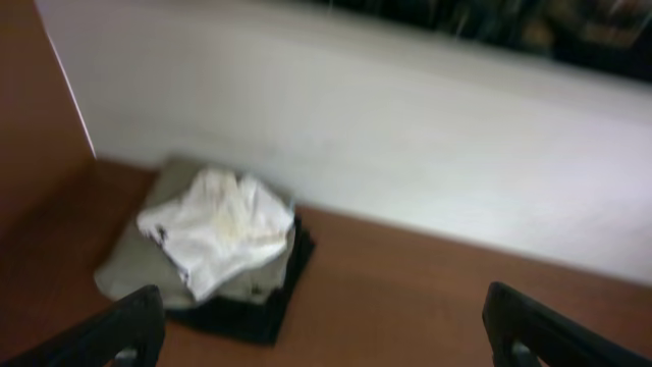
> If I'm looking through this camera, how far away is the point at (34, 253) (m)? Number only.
0.559
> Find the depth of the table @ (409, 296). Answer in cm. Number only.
63.0
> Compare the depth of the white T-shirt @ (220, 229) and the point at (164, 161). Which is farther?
point at (164, 161)
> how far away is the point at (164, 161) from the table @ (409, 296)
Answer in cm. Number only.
59.0
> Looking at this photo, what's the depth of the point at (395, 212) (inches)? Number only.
28.9
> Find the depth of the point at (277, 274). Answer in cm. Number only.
55.1
